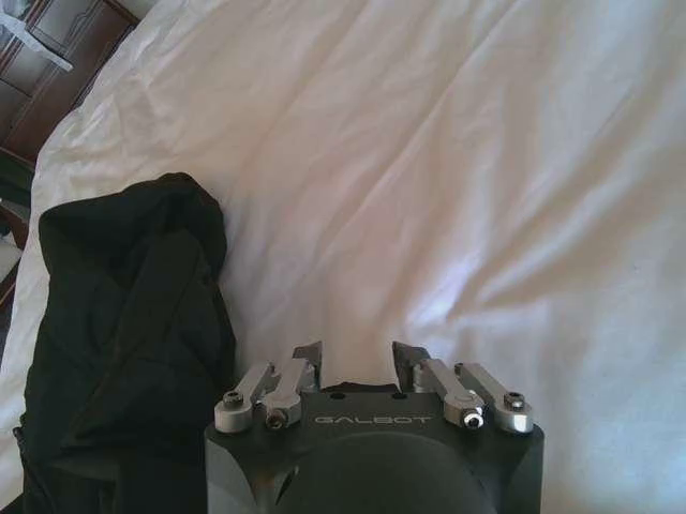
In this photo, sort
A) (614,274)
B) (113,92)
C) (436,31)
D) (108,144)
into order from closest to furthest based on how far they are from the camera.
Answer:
(614,274) → (436,31) → (108,144) → (113,92)

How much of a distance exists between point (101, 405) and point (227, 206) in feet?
0.85

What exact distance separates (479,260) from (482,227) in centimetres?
2.2

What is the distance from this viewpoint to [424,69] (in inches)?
13.59

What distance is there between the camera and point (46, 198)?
1081 millimetres

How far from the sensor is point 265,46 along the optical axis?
0.57 meters

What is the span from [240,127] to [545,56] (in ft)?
1.18

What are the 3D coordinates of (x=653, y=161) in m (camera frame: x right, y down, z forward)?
(0.159, -0.050, 0.209)

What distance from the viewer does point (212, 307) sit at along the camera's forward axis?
320 millimetres

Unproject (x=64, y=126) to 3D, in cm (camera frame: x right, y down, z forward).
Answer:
(-88.0, -43.4, 134.5)

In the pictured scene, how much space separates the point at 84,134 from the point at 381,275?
118.8 cm

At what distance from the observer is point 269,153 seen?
17.86 inches

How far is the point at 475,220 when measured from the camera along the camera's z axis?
0.26 metres

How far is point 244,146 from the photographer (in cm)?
49.7

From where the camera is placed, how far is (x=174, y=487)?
9.71 inches

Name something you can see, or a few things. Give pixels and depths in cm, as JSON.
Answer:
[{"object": "clothes", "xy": [128, 312], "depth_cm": 29.1}, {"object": "white duvet", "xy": [482, 161], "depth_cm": 27.3}]

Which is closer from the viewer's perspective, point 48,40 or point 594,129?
point 594,129

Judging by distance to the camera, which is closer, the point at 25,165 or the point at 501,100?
the point at 501,100
